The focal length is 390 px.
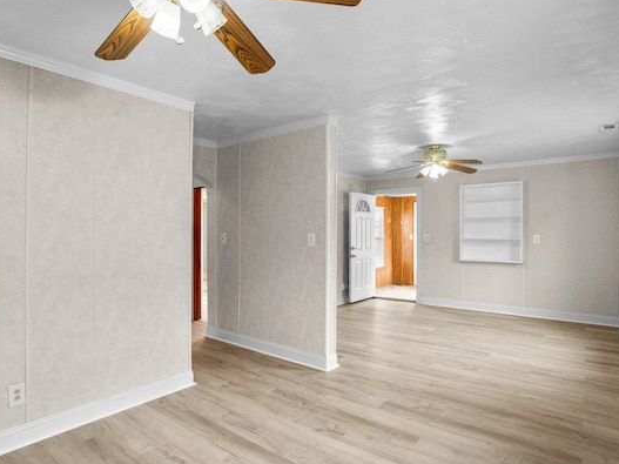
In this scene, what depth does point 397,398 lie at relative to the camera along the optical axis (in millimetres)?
3146

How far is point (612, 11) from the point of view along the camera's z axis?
2.04 meters

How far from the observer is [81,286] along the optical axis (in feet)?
8.60

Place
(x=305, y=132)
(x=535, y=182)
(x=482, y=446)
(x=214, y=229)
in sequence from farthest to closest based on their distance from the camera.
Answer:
(x=535, y=182) → (x=214, y=229) → (x=305, y=132) → (x=482, y=446)

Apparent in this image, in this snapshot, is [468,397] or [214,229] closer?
[468,397]

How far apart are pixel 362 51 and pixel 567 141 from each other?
12.2 feet

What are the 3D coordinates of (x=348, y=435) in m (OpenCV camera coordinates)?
(0.25, 1.32, 2.56)

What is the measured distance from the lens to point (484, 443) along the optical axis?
8.21ft

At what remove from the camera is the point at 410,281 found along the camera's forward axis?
32.4 feet

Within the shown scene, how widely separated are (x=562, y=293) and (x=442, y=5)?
213 inches

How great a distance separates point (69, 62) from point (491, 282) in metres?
6.32

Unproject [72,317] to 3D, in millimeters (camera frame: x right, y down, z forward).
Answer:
(-1610, 581, 2572)

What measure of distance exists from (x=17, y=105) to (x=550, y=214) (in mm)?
6561

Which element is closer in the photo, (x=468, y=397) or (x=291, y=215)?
(x=468, y=397)

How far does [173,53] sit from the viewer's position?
2424 mm

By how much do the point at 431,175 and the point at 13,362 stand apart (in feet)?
15.1

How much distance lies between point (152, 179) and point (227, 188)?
5.05 ft

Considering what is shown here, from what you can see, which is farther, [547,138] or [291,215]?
[547,138]

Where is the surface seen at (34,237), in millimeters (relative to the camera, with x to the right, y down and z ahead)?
(-1745, 37, 2399)

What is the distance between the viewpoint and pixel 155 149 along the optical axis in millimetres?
3082

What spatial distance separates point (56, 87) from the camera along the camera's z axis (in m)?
2.52

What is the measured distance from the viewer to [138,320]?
2947mm

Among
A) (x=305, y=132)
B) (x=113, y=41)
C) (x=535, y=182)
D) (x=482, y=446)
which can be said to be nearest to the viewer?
(x=113, y=41)
